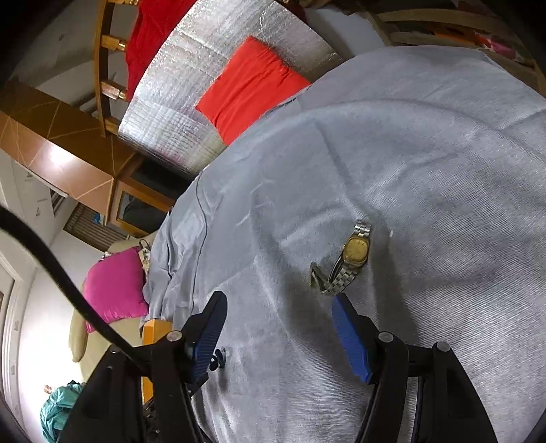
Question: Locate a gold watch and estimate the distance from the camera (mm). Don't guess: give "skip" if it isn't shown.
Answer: (348,261), 185 millimetres

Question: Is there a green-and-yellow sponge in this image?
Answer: No

